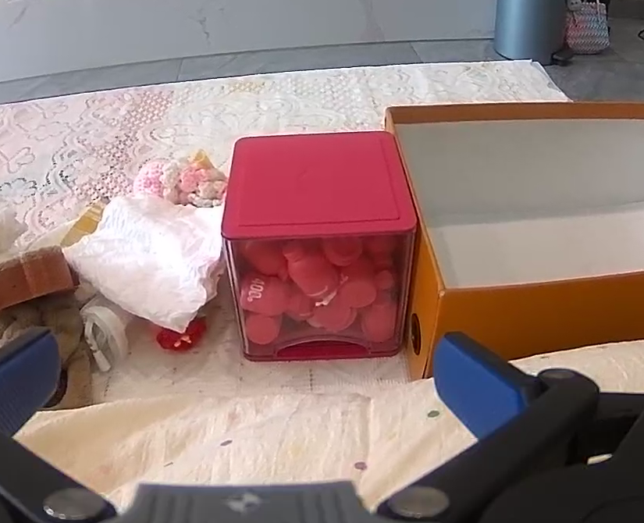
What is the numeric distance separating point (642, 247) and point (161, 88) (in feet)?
2.107

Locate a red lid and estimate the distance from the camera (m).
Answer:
(319, 185), 0.382 m

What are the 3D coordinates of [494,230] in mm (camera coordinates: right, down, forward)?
(158, -25, 519)

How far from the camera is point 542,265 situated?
0.486 metres

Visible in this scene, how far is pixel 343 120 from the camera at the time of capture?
0.682 metres

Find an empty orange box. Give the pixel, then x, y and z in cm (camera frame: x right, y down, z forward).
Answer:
(593, 247), at (25.1, -0.7, 49.8)

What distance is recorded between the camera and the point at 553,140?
19.12 inches

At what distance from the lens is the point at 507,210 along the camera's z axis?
1.735 ft

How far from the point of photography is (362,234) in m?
0.347

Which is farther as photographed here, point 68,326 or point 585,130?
point 585,130

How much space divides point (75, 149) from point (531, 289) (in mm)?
563

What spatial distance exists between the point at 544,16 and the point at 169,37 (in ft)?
4.133

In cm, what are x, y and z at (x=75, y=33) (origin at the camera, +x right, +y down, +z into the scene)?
(-83.9, -77.7, 177.0)

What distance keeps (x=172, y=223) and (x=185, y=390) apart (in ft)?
0.411

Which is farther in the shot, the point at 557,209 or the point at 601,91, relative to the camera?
the point at 601,91

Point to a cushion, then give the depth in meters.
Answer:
[336,435], 0.252 meters

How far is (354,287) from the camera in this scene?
1.258 ft

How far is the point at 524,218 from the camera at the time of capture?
52.9 cm

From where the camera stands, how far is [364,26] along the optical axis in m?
1.876

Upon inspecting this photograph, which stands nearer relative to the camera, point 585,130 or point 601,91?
point 585,130
